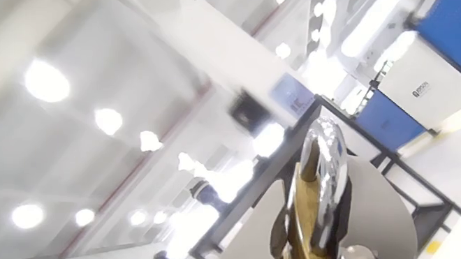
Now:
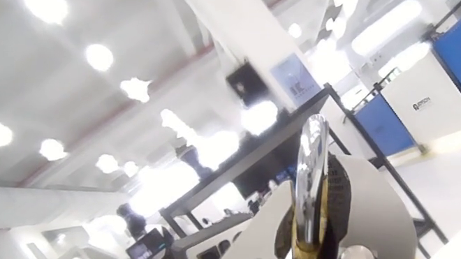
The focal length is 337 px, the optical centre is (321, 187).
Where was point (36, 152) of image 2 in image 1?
[71, 222]
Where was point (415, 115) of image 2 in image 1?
[417, 102]
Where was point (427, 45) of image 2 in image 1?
[412, 32]
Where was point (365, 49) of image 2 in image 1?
[356, 50]
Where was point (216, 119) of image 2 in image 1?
[229, 152]
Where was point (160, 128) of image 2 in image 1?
[178, 173]
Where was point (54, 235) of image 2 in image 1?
out of view
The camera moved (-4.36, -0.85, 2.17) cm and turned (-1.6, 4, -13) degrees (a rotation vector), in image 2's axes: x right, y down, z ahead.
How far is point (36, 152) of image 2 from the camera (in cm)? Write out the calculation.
In image 1: (71, 222)
Lens distortion: too large to triangulate
Depth by eye ≈ 499.7 cm
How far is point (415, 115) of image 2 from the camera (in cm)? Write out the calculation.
In image 1: (417, 102)
Lens distortion: small
Corrected for the turn = (417, 102) rotated by (1.6, -4, 13) degrees = (410, 115)
Parallax in x = 410 − 415 = -5 px, too small to triangulate
Depth by eye ≈ 388.4 cm
